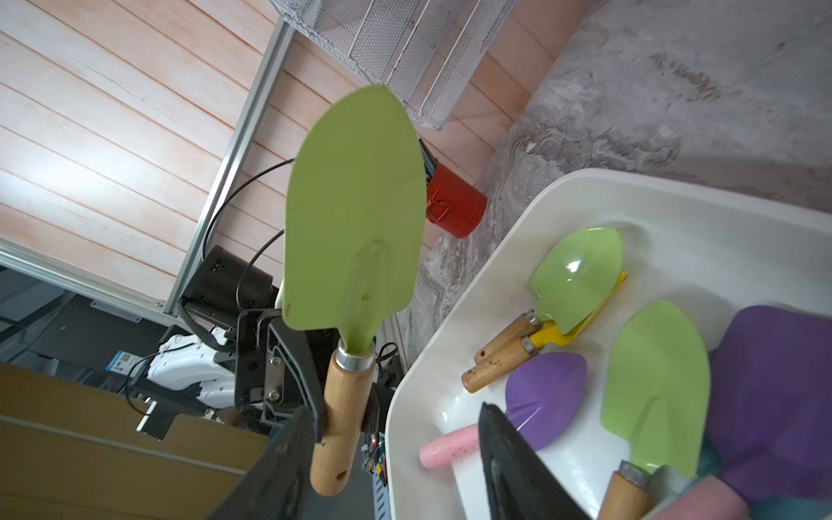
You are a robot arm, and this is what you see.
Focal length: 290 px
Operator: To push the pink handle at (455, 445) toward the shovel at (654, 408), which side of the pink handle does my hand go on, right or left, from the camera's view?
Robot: left
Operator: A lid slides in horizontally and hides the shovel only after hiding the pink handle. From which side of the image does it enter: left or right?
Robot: left
